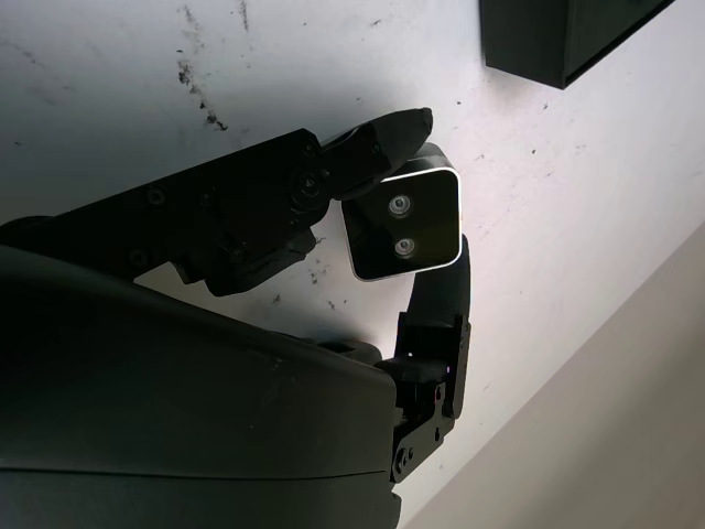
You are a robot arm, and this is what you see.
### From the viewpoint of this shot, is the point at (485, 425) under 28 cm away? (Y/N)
N

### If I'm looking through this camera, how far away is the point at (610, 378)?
77.5 cm

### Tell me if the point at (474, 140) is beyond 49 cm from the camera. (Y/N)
N

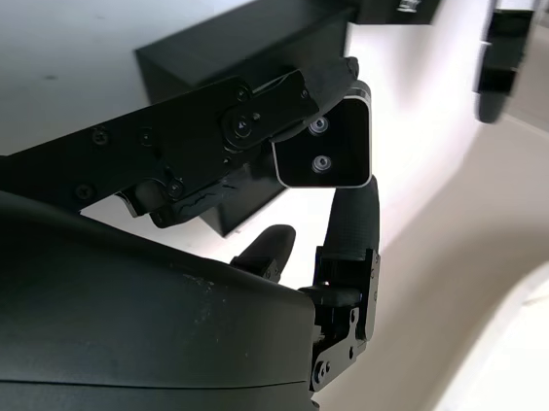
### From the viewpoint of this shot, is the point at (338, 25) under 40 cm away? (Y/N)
Y

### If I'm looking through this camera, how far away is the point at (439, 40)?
36.1 cm

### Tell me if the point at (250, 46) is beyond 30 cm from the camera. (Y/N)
N

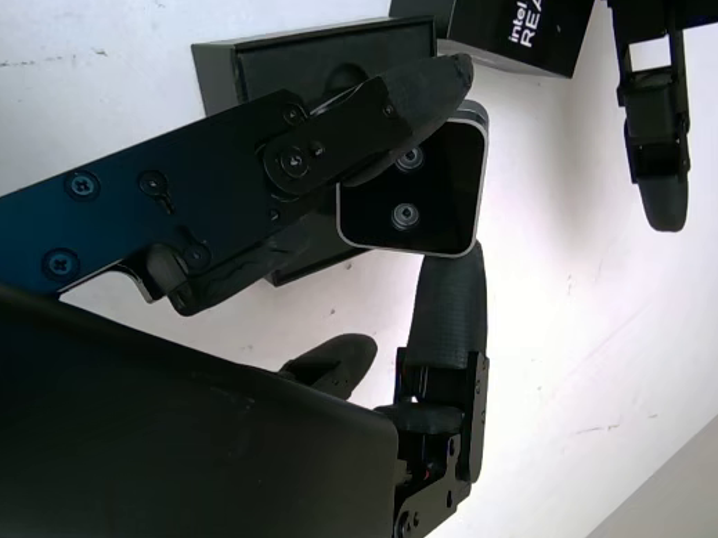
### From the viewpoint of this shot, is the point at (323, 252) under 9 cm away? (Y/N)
N

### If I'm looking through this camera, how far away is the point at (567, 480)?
54.4 cm

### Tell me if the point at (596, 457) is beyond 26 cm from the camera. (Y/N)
Y

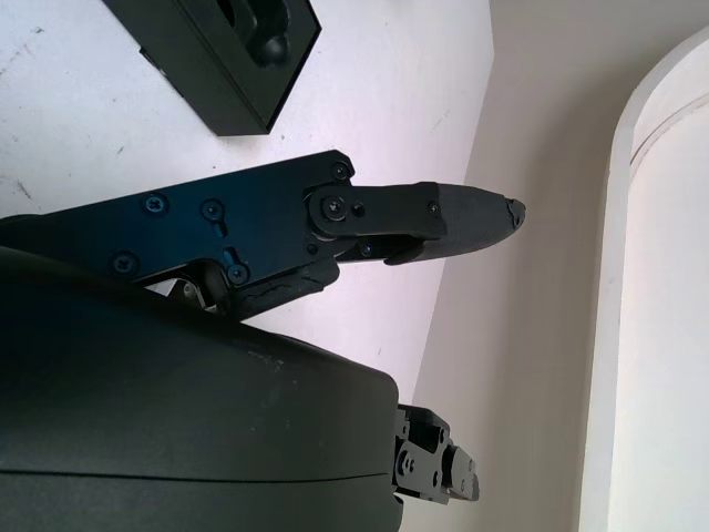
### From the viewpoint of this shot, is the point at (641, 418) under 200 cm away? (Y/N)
Y

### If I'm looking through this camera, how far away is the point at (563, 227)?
97.5 cm

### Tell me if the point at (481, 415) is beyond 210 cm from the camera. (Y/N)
N

